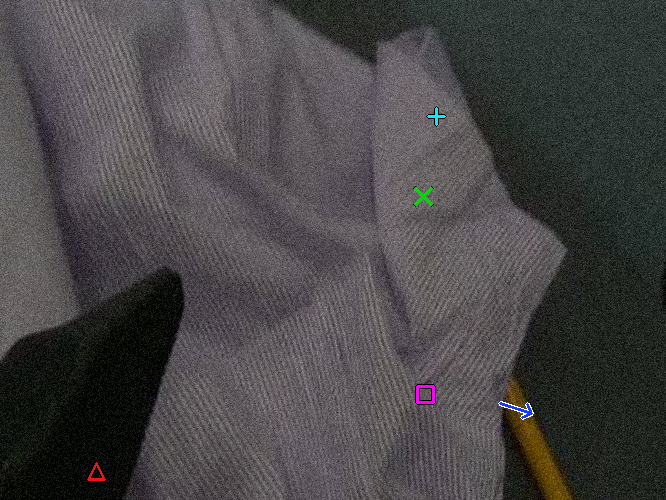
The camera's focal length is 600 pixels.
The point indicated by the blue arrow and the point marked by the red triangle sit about 25.5 cm from each other.
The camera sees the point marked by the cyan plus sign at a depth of 27.8 cm.
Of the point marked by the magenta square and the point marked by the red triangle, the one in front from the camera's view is the point marked by the red triangle.
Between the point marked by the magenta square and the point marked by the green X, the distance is 6.9 cm.
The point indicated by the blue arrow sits 29.8 cm from the camera.
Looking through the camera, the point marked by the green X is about 26.5 cm away.
